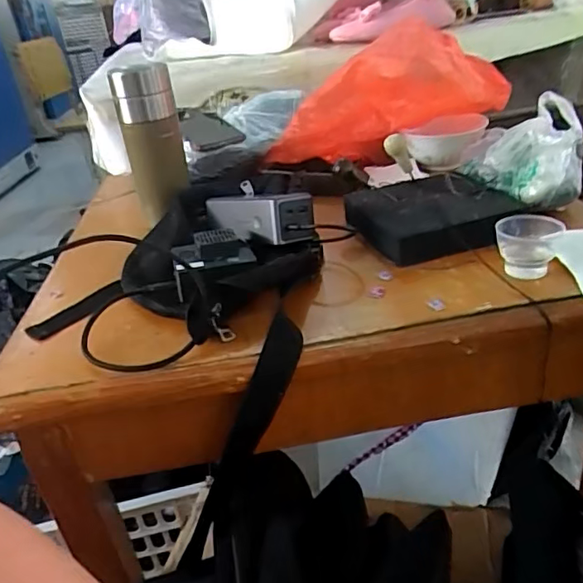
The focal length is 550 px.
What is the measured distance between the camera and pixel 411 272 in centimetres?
53.3

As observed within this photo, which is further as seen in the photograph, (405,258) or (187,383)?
(405,258)

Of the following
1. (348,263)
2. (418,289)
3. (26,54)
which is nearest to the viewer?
(418,289)

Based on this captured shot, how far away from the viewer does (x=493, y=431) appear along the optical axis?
35.33 inches

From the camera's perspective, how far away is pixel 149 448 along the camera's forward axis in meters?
0.47

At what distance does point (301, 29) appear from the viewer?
0.95 metres

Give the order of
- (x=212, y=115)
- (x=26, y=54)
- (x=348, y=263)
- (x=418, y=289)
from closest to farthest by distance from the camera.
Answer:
1. (x=418, y=289)
2. (x=348, y=263)
3. (x=212, y=115)
4. (x=26, y=54)

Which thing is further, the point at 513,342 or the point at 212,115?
the point at 212,115

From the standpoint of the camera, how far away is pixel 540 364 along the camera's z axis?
1.577 feet

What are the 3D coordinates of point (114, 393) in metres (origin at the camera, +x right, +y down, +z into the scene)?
(-0.140, 0.081, 0.437)

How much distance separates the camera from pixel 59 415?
440 millimetres

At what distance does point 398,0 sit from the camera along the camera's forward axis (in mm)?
1079

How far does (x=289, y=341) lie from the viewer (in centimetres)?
45.0

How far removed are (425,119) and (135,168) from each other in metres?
0.39

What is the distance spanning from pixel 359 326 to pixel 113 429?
0.722 ft

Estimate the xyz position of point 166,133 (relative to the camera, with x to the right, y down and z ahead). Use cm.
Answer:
(-14.7, -18.6, 65.1)

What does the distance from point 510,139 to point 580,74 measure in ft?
2.01

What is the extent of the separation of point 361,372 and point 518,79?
845 millimetres

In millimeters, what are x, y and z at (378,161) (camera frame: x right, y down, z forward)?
(124, -185, 783)

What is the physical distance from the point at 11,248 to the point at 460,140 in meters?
1.80

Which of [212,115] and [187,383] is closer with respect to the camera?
[187,383]

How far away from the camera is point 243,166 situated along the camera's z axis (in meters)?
0.80

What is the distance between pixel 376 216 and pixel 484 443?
0.50m
